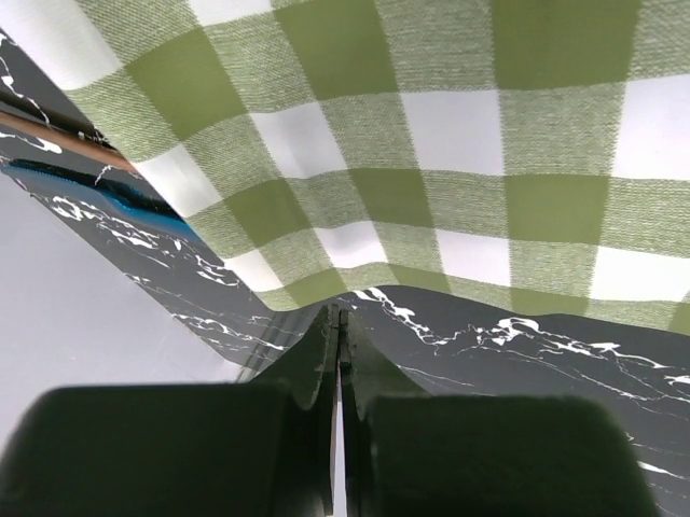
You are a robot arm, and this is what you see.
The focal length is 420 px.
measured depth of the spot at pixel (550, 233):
12.2 cm
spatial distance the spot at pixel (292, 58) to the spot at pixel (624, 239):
10.2 cm
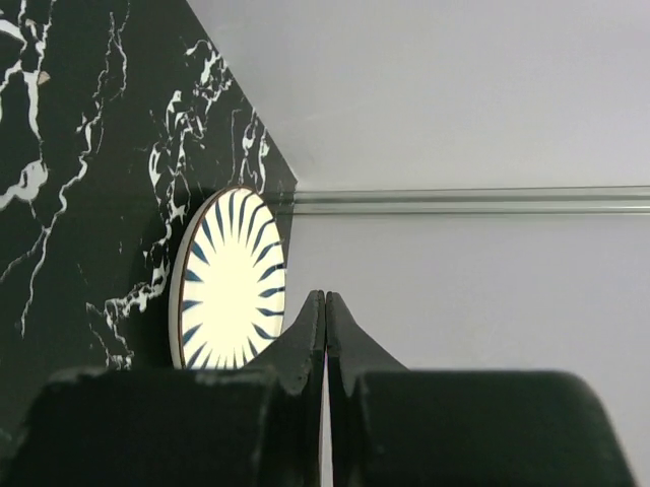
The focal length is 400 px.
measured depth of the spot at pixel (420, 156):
48.2 cm
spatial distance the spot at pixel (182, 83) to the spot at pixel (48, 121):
12.4 cm
